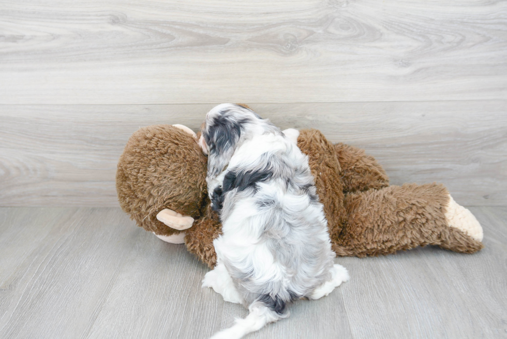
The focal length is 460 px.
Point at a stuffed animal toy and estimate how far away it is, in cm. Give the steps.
Pixel: (339, 189)
Opposite edges: (116, 176), (478, 223)
Size in the image = √((478 - 116)² + (223 - 176)²) = 365 px
Actual size ≈ 50.0 cm
Distance = focal length × actual size / size in the image = 460 × 50.0 / 365 = 63.0 cm
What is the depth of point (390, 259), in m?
0.646
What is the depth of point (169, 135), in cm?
62.0
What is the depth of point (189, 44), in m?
0.665
